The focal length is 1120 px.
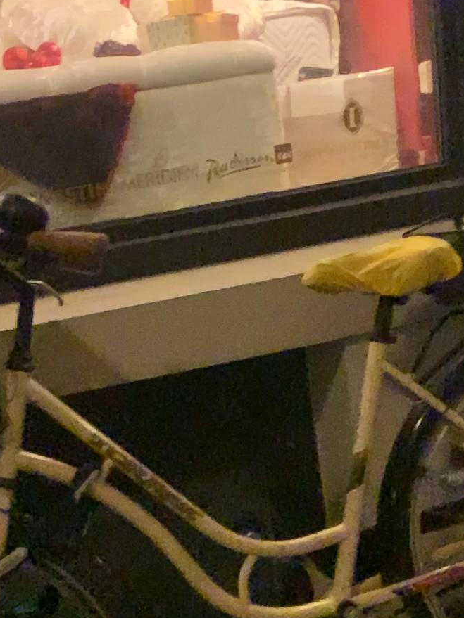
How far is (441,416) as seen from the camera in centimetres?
194

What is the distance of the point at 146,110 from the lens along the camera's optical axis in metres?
2.36

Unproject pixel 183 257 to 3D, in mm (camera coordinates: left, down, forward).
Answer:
(98, -102, 2256)

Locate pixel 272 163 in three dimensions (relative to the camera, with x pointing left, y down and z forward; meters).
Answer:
(-0.09, -0.32, 2.46)

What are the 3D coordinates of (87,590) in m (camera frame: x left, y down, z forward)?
(0.24, 0.47, 1.86)

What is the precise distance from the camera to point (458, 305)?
80.5 inches

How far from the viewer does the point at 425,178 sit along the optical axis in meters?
2.46

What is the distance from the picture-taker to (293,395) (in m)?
2.37

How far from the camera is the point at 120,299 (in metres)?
2.06

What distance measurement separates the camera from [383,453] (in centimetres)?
192

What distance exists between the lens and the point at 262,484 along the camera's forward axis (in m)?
2.46

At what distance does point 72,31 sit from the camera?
2.28m
